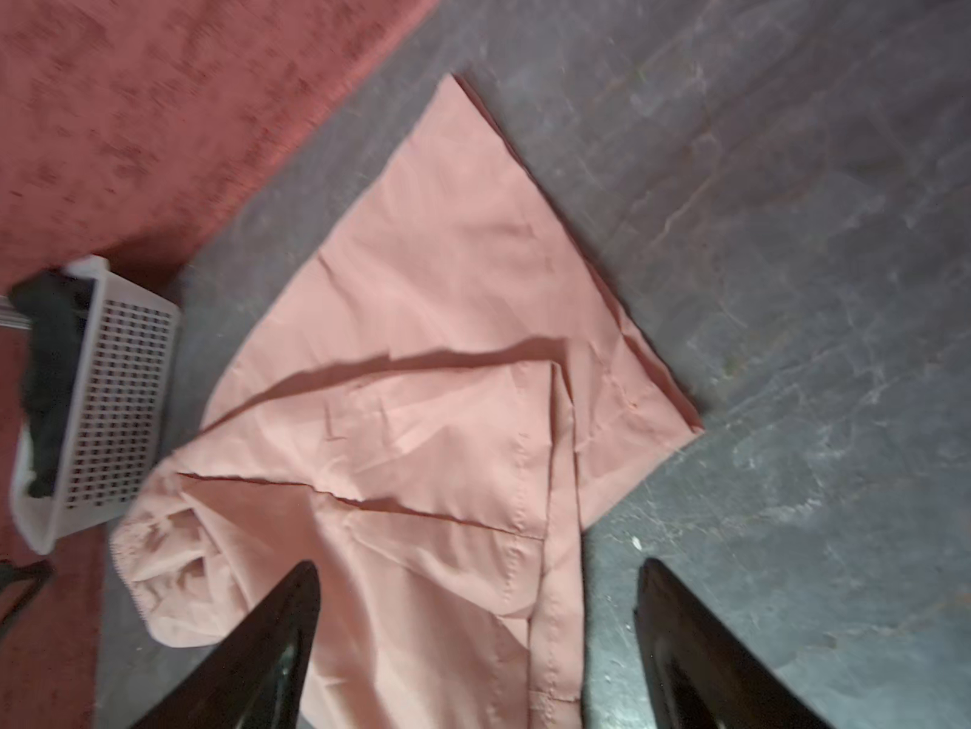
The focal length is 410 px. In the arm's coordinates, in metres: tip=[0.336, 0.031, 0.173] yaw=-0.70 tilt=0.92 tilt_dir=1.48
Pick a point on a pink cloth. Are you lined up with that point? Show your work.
Pink cloth: pixel (448, 401)
Spot straight below the gripper: (646, 516)
Error right in the picture ≈ -0.112 m
Error up in the picture ≈ 0.064 m
Picture right, in the arm's axes = (cos(yaw), sin(yaw)) = (cos(-0.70), sin(-0.70)) = (0.765, -0.644)
Picture up, in the arm's axes = (-sin(yaw), cos(yaw)) = (0.644, 0.765)
Move = error right × picture right + error up × picture up = -0.112 × (0.765, -0.644) + 0.064 × (0.644, 0.765) = (-0.044, 0.121) m
New position = tip + move = (0.336, 0.031) + (-0.044, 0.121) = (0.292, 0.152) m
Length of the move = √((-0.044)² + 0.121²) = 0.129 m
Lined up (within 0.02 m)? 0.129 ≥ 0.02, so no
